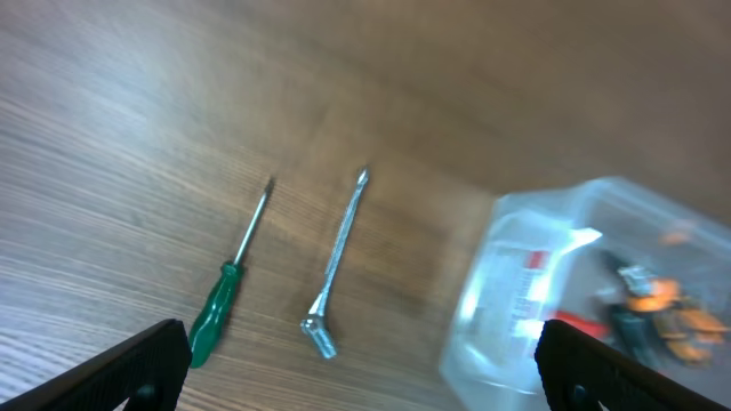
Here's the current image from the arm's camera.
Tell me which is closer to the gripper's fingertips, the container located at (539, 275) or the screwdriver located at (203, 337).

The container.

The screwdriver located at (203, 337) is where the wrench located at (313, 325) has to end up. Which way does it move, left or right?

Left.

